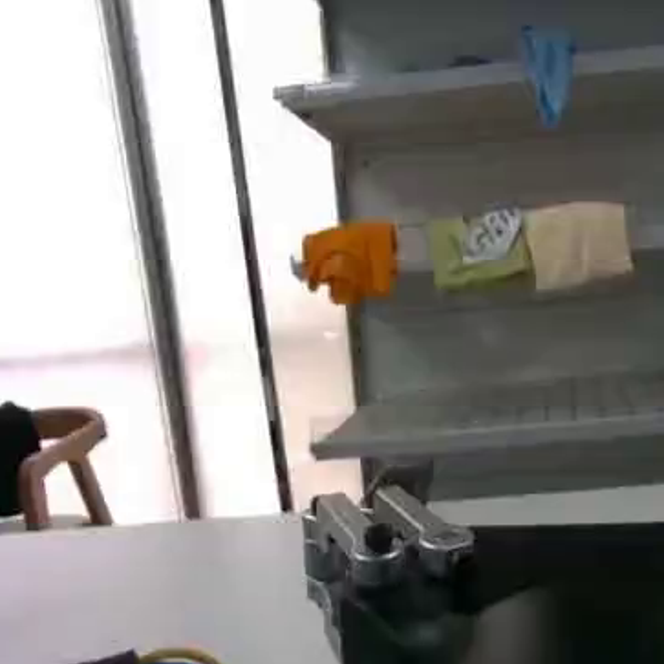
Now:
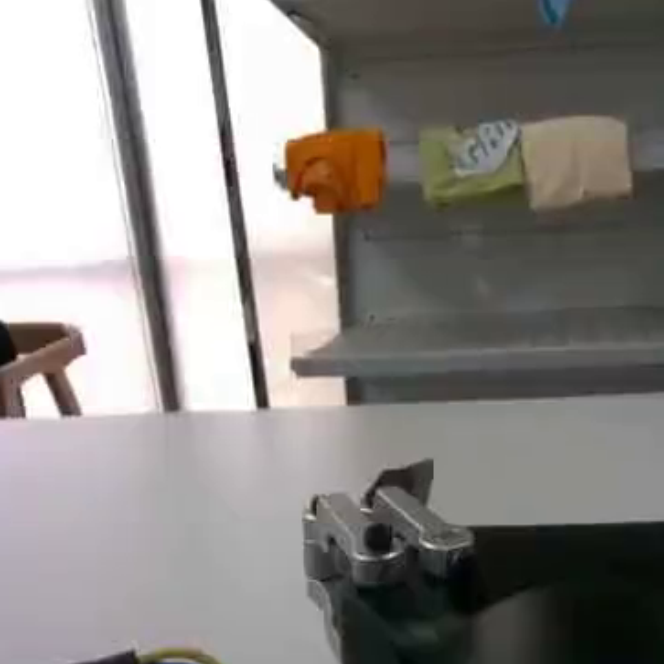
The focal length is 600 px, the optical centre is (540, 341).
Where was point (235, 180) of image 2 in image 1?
[255, 269]
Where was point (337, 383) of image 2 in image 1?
[353, 463]
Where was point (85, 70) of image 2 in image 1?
[111, 170]
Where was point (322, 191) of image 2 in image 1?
[339, 281]
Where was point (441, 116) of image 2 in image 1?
[447, 200]
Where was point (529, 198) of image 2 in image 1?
[534, 281]
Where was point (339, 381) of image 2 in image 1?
[355, 461]
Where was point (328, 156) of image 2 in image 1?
[344, 249]
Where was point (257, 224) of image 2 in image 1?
[272, 306]
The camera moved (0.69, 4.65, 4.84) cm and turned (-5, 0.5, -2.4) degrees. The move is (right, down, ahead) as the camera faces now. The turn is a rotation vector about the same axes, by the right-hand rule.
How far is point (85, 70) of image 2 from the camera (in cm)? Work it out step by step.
Match in image 1: (111, 170)
Lens distortion: too large to triangulate
Estimated depth ≈ 170.7 cm
